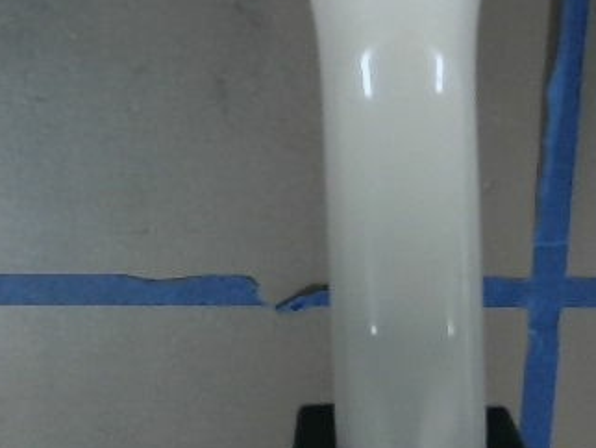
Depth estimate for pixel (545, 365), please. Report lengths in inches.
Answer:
Pixel (545, 365) sits about 10.2 inches away.
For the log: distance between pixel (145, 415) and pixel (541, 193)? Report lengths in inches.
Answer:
Straight line: 5.4 inches.
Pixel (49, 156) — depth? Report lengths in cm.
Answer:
Approximately 24.3 centimetres.
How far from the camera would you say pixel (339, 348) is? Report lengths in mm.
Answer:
That's 131 millimetres.
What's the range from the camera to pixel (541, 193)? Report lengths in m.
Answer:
It's 0.237 metres away.
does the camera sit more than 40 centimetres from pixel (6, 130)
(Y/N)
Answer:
N
